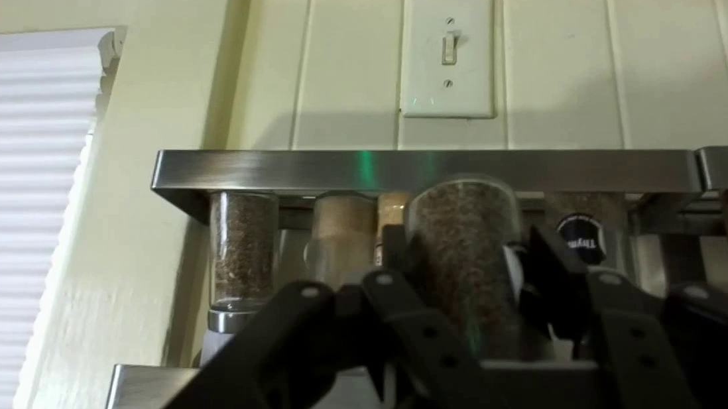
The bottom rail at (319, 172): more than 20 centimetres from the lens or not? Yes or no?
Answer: Yes
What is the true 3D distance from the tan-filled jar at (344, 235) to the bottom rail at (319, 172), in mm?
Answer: Approx. 49 millimetres
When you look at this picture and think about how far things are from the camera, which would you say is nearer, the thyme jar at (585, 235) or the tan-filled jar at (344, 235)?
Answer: The thyme jar
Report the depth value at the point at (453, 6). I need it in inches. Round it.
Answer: Approx. 16 inches
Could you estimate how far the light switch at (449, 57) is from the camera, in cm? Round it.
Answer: Approx. 39 centimetres
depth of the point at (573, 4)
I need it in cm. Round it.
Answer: Approx. 40 centimetres
